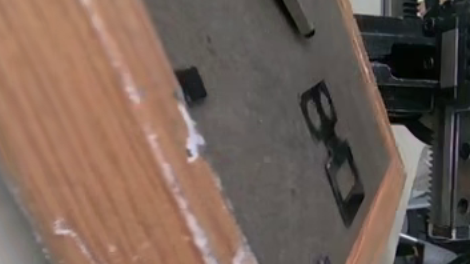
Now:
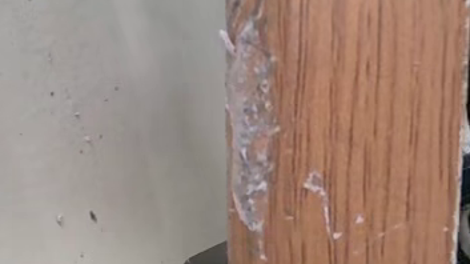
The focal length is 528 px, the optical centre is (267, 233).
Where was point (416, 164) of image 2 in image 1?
moved
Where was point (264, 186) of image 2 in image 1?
moved
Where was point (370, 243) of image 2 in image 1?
moved
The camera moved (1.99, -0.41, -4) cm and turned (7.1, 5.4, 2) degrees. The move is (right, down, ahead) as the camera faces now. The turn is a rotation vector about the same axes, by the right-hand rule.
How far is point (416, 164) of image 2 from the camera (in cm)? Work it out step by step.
In image 1: it moved, so can't triangulate
Depth by eye ~ 6.0 cm
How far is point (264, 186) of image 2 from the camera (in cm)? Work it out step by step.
In image 1: it moved, so can't triangulate
Depth by eye ~ 6.2 cm
